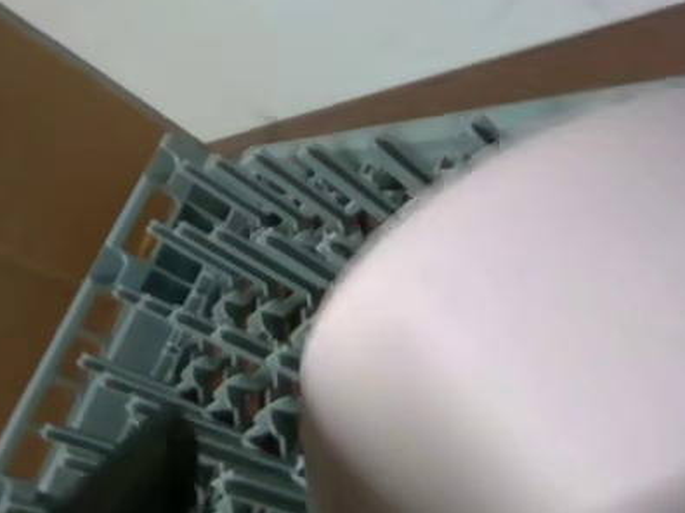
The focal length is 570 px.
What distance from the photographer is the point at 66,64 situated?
583 millimetres

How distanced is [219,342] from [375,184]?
6.21 inches

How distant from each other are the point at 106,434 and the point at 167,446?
42.7cm

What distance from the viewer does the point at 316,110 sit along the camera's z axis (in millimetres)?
522

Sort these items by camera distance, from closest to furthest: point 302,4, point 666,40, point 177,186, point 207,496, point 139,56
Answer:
point 666,40 → point 207,496 → point 302,4 → point 177,186 → point 139,56

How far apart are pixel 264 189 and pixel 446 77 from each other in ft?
0.508

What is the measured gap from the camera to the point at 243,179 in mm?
415

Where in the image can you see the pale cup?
(555, 321)

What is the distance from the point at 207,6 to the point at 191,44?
0.063 metres

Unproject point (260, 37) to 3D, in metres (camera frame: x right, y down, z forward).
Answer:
(-0.067, -0.180, 0.449)

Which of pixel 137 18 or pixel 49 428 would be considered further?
pixel 137 18

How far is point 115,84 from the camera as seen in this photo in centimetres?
61.8

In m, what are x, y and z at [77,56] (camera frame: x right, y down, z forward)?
(-0.295, -0.223, 0.588)

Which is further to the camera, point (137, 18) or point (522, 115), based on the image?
point (137, 18)

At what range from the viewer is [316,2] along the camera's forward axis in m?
0.391

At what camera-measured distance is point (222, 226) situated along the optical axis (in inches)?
18.76

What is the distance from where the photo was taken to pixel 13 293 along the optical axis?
561 millimetres

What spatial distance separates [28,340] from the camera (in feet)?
1.883
